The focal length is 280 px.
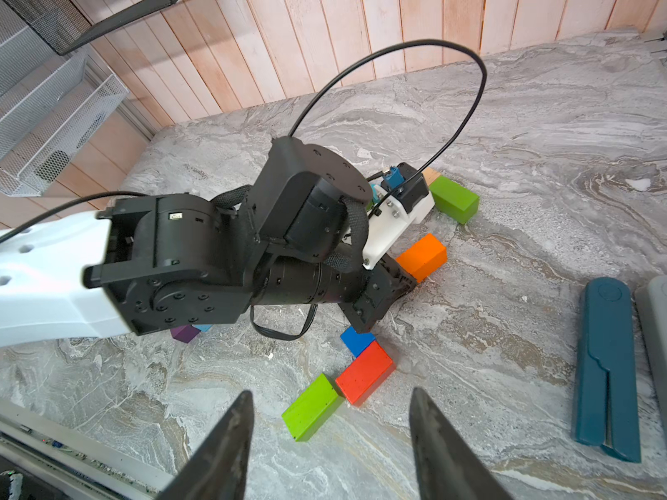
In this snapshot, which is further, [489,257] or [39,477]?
[39,477]

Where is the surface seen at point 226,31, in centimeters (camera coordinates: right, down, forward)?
(-23.2, -44.1, 60.0)

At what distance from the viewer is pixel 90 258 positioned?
0.153 metres

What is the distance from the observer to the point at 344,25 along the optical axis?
0.542 meters

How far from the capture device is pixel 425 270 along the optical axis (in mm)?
344

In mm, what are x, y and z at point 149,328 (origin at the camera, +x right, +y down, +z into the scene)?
(-120, 48, 184)

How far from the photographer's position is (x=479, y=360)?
293 millimetres

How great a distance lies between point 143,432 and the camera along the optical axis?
0.376 m

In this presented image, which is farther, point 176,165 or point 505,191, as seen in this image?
point 176,165

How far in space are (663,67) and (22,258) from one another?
715mm

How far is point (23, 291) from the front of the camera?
0.145 metres

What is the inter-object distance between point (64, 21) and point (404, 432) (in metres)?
0.932

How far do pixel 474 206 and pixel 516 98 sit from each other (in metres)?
0.229

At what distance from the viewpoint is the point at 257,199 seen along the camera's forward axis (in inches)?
7.51

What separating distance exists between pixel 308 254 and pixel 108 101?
0.789 meters

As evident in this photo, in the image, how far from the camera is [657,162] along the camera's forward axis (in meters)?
0.331

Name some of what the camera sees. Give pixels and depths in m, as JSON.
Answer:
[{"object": "teal bar", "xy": [606, 367], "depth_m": 0.238}]

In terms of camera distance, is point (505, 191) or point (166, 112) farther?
point (166, 112)
